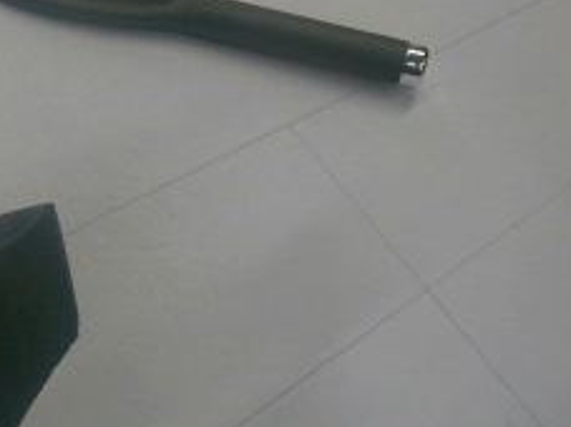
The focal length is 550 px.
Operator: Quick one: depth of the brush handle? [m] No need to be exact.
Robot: 0.24 m.
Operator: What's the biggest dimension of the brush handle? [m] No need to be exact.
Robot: 0.11 m.
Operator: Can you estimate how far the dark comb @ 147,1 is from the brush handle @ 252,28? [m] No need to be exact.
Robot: That's roughly 0.05 m.
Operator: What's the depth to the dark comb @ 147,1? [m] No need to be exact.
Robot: About 0.24 m from the camera.
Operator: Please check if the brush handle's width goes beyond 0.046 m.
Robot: No
